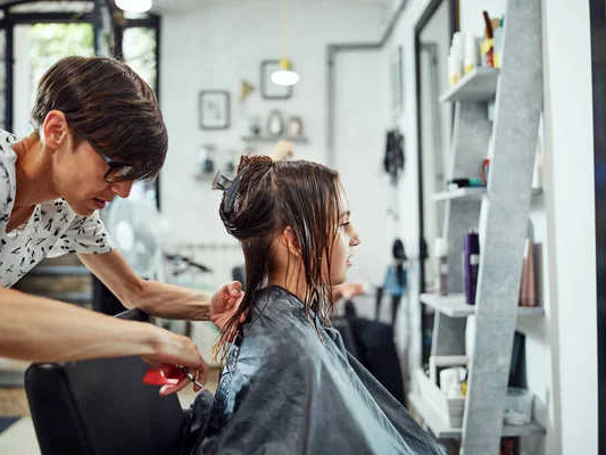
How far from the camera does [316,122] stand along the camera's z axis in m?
5.42

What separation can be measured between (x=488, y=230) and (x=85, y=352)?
1423 millimetres

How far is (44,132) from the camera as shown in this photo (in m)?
1.12

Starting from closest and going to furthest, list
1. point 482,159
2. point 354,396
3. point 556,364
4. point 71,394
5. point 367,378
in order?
point 71,394
point 354,396
point 367,378
point 556,364
point 482,159

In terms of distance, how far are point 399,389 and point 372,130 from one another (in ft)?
10.5

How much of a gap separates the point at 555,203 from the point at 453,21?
1.48 meters

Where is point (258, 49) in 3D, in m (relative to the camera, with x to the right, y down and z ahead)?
(-0.42, -1.68, 5.44)

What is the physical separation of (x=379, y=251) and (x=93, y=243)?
13.3ft

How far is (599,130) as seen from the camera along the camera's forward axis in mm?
1666

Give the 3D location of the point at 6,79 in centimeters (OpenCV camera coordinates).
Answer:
(-289, -144, 560)

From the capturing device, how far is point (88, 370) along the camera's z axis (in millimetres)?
1013

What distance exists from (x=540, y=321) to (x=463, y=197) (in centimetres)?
54

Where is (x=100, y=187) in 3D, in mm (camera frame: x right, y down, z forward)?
(-409, -82, 1164)

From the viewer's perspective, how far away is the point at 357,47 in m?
5.38

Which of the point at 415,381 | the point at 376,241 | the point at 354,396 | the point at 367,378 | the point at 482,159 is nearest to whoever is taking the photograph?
the point at 354,396

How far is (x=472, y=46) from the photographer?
2150 mm

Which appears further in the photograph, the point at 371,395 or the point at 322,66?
the point at 322,66

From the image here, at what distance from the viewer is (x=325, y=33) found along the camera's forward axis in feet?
17.8

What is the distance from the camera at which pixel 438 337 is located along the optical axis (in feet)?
8.40

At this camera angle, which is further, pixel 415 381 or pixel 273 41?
pixel 273 41

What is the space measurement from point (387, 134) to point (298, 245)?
359cm

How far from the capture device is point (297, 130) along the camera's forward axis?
531 centimetres

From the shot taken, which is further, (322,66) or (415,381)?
(322,66)
